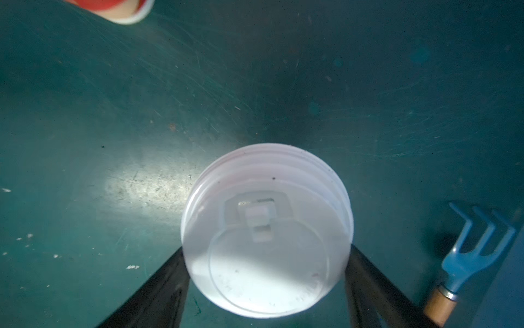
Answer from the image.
In 3D, how far are the fingertips from the white lid at (x=246, y=272) (cm)? Round it. Number only.
1

